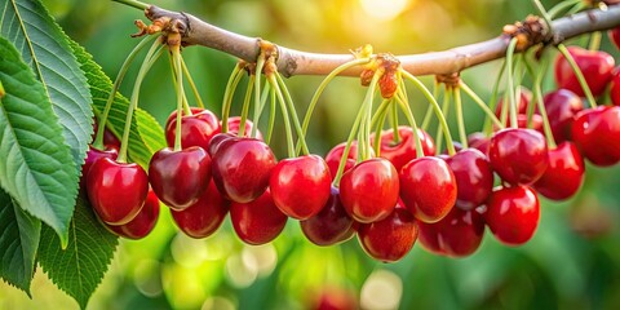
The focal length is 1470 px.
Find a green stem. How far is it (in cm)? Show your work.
Position in the image: (116, 89)
Edges: (93, 146), (147, 36)
Apparent span = sqrt((147 - 93)^2 + (146 - 36)^2) = 123 px
Real span ≈ 4.4 cm
Depth = focal length * real span / apparent span = 1470 * 4.4 / 123 = 52.6 cm
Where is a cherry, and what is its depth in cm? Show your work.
Position in the image: (454, 233)
Edges: (420, 242), (483, 226)
Apparent span = sqrt((483 - 420)^2 + (242 - 226)^2) = 65 px
Real span ≈ 2.6 cm
Depth = focal length * real span / apparent span = 1470 * 2.6 / 65 = 58.8 cm
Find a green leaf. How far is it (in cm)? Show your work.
Position in the image: (116, 118)
Edges: (71, 41), (153, 153)
Apparent span = sqrt((153 - 71)^2 + (153 - 41)^2) = 139 px
Real span ≈ 5.2 cm
Depth = focal length * real span / apparent span = 1470 * 5.2 / 139 = 55.0 cm
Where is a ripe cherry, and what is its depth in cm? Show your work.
Position in the image: (300, 186)
Edges: (287, 215), (315, 155)
Apparent span = sqrt((315 - 287)^2 + (215 - 155)^2) = 66 px
Real span ≈ 2.3 cm
Depth = focal length * real span / apparent span = 1470 * 2.3 / 66 = 51.2 cm
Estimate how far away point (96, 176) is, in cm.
51.4
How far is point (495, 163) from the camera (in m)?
0.58
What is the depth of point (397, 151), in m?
0.60
